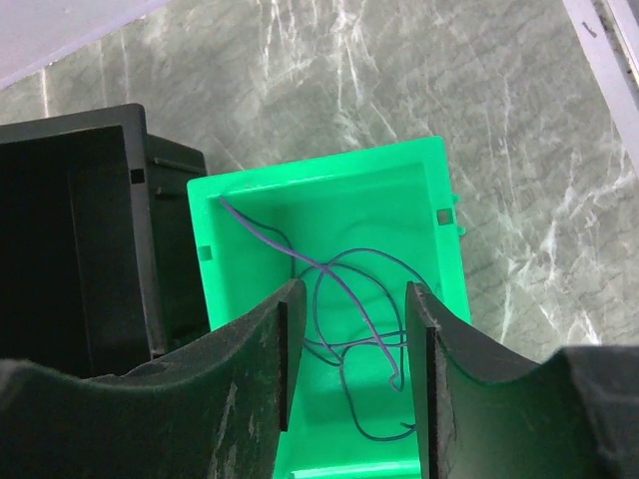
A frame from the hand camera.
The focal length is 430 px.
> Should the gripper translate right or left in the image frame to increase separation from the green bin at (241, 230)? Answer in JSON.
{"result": "right"}
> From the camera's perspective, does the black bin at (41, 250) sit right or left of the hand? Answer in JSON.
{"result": "left"}
